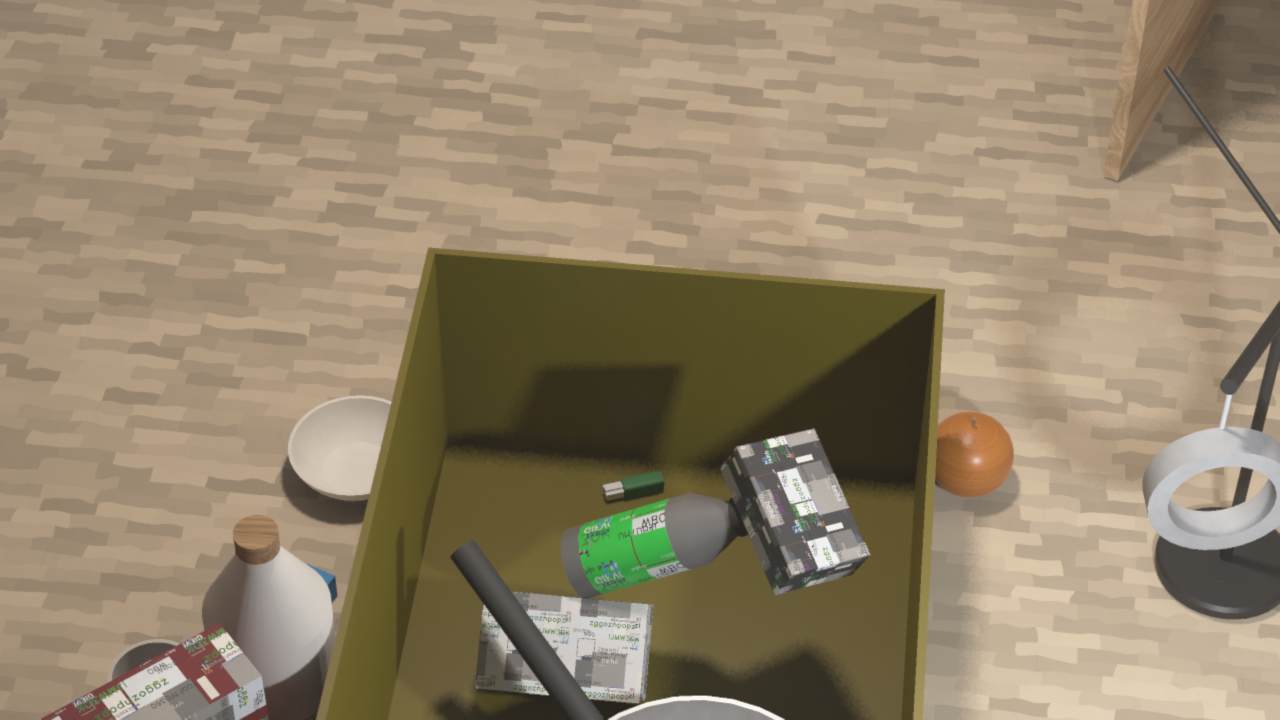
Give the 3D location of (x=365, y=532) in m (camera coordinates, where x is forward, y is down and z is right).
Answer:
(1.958, 0.121, -0.193)

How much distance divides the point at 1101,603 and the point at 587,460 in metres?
0.434

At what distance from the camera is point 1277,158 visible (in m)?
2.560

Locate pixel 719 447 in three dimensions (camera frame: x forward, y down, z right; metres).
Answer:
(2.278, 0.072, 0.065)

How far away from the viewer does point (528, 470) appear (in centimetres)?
228.8

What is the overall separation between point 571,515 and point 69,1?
827 millimetres

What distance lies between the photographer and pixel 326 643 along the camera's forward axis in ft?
6.230

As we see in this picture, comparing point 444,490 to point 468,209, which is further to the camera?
point 468,209

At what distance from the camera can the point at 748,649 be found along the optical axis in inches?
85.09

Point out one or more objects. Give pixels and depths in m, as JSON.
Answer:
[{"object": "bottle", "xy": [275, 618], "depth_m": 1.859}]

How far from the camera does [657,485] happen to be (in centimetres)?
226.3

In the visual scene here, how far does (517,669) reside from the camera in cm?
207.1

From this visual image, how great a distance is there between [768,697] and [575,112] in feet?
2.289

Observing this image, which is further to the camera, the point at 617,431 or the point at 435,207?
the point at 435,207

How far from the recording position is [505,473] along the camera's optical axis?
228.6 cm

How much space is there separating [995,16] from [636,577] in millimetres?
885

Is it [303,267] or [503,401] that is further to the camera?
[303,267]

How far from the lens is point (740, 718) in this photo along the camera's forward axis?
2001mm
